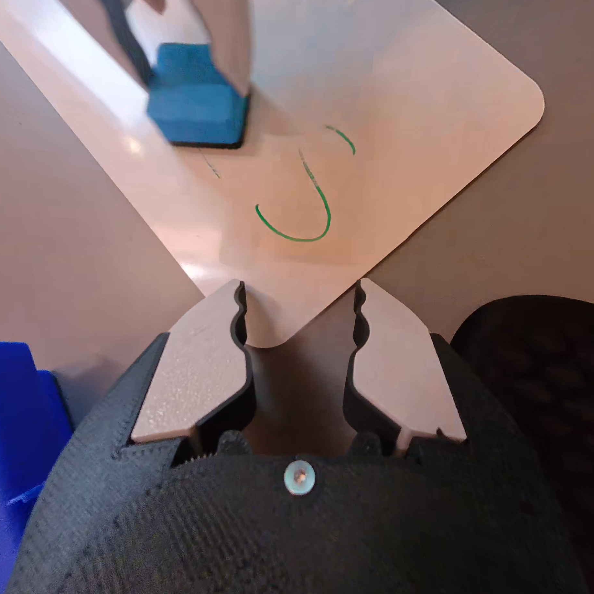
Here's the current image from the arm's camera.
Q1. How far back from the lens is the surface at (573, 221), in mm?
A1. 143 millimeters

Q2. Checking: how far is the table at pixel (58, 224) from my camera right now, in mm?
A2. 163 millimeters

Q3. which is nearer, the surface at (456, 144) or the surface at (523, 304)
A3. The surface at (523, 304)

